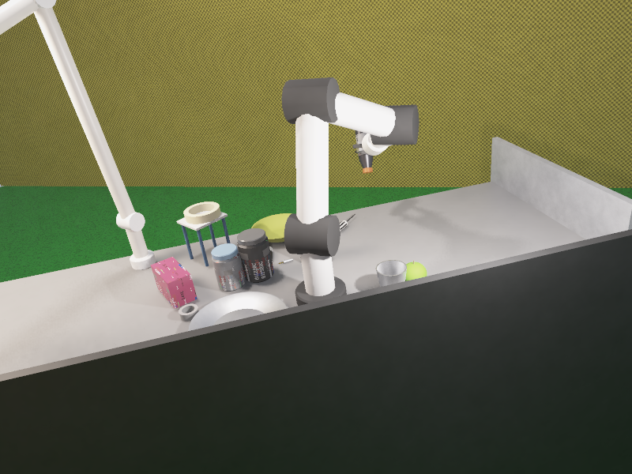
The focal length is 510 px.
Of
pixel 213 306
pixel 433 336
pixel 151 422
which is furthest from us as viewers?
pixel 213 306

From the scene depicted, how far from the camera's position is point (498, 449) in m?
1.205

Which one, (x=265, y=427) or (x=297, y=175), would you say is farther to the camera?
(x=297, y=175)

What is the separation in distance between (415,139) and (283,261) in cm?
49.9

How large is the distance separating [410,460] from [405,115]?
0.802 m

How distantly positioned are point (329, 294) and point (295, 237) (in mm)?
174

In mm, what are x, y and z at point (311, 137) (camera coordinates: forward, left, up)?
(1111, 10, 220)

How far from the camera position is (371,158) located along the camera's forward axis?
1.553 meters

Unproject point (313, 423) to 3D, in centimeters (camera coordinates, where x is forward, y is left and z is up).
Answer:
(103.6, 0.6, -38.1)

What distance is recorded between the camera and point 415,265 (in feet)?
4.083

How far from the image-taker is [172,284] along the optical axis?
1.282 meters

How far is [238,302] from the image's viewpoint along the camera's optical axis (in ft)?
4.200

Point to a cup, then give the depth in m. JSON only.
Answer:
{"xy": [391, 269], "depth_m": 1.250}

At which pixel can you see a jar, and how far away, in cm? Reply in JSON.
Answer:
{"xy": [227, 267], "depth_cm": 131.3}

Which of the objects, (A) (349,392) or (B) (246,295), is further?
(B) (246,295)

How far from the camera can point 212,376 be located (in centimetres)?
93.0

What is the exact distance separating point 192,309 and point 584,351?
0.927 metres

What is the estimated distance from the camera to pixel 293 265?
1433 mm

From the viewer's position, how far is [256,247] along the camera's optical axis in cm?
132.1
